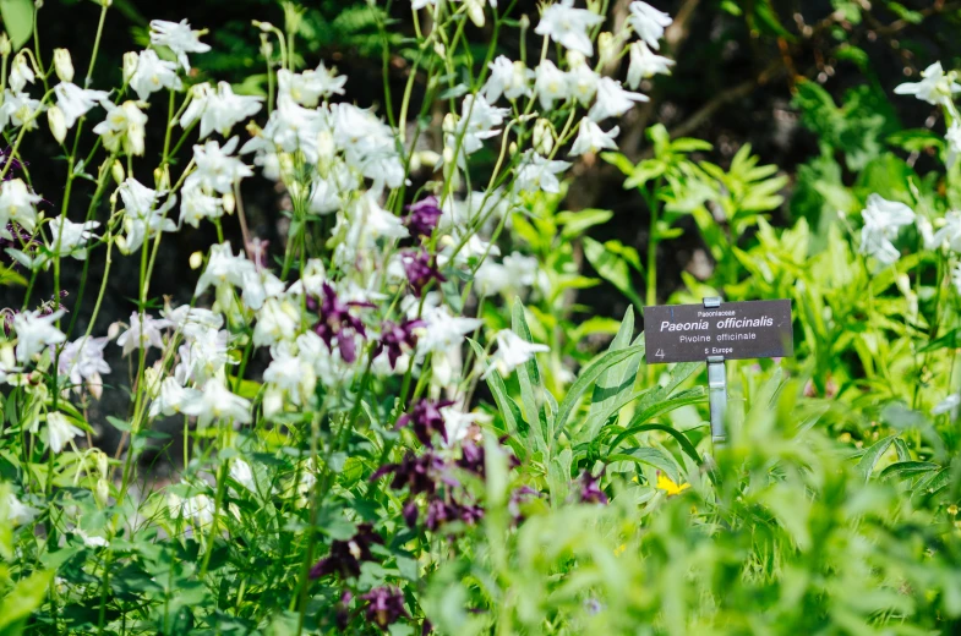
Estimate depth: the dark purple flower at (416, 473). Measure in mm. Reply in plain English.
It's 813 millimeters away.
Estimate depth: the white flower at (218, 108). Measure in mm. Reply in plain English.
It's 850 millimeters away.
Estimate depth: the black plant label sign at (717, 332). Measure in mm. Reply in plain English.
It's 1097 millimeters away.
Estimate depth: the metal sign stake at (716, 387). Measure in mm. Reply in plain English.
It's 1077 millimeters away.
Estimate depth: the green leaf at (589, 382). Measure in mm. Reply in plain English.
It's 1076 millimeters away.
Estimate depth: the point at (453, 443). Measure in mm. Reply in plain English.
It's 836 millimeters away.
